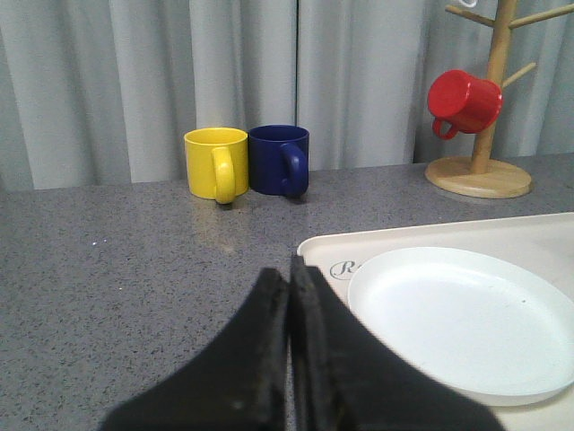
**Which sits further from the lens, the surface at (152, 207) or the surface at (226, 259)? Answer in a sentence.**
Comparing the surface at (152, 207) and the surface at (226, 259), the more distant object is the surface at (152, 207).

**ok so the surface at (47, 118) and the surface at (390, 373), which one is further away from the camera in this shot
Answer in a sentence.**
As for the surface at (47, 118) and the surface at (390, 373), the farther away is the surface at (47, 118).

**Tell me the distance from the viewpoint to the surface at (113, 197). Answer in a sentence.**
Along the camera's viewing axis, the surface at (113, 197) is 627 mm out.

